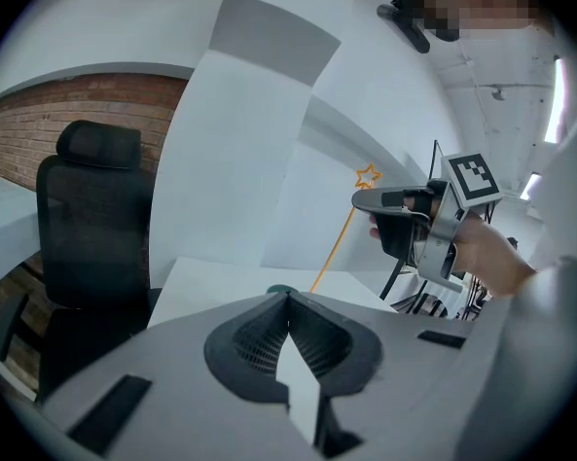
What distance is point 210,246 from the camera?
465 mm

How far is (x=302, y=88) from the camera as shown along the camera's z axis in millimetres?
391

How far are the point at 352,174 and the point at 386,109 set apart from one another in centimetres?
43.9

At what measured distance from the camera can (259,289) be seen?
1.411 feet

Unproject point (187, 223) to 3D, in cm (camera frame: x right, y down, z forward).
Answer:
(-32.6, -2.0, 41.4)

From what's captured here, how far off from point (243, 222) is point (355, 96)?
75.6 centimetres

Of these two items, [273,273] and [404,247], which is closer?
[404,247]

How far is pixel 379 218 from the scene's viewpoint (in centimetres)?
19.8

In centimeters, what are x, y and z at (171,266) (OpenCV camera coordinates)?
(-41.2, 13.6, 43.2)

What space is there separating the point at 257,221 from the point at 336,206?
0.520 metres

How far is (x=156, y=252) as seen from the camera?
1.308 feet

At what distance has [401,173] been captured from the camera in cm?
86.2

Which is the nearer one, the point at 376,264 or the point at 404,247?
the point at 404,247

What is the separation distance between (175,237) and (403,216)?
58.3 cm

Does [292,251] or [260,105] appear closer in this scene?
[260,105]

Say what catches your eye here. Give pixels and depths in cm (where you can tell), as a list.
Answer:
- star stick [367,177]
- black office chair [91,229]
- cup [280,287]: 28.8 cm

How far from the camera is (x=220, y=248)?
18.89 inches

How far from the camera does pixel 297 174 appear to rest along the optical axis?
0.686m
